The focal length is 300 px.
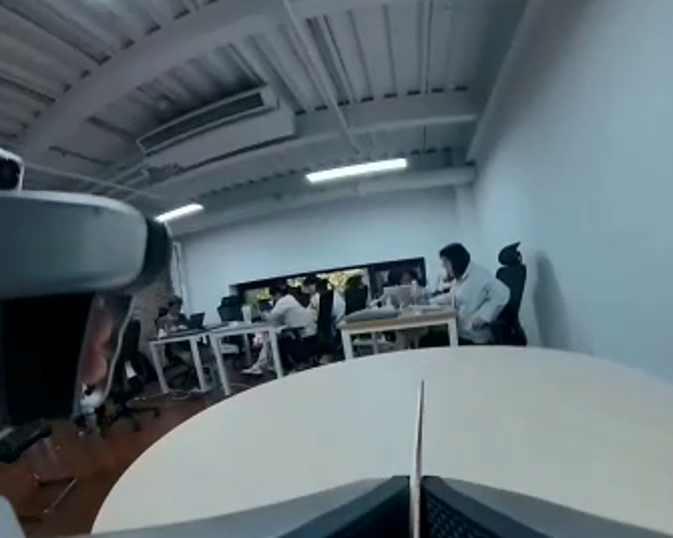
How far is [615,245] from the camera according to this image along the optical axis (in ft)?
3.254

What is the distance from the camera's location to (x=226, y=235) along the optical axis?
4772 millimetres

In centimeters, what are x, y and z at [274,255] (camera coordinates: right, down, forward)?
(-88.6, -19.2, 452.7)

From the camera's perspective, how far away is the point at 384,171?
12.718 feet

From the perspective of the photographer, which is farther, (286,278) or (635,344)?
(286,278)

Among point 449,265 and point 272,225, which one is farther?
point 272,225

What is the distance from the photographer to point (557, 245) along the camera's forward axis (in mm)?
1591

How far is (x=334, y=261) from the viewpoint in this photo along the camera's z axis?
13.990 feet

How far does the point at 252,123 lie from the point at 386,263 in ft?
7.440

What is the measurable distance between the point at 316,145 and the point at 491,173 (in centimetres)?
194.9

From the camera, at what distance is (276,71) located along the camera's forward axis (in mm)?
2483

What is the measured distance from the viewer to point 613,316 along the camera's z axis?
3.355ft

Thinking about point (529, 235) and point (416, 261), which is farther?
point (416, 261)

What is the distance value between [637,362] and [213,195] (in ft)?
17.049

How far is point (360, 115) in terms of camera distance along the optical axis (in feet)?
9.796

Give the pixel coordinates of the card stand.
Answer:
(420, 424)

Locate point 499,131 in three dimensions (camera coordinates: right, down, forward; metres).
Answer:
(1.346, -1.286, 2.393)

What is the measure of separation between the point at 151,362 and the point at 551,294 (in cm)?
535.0
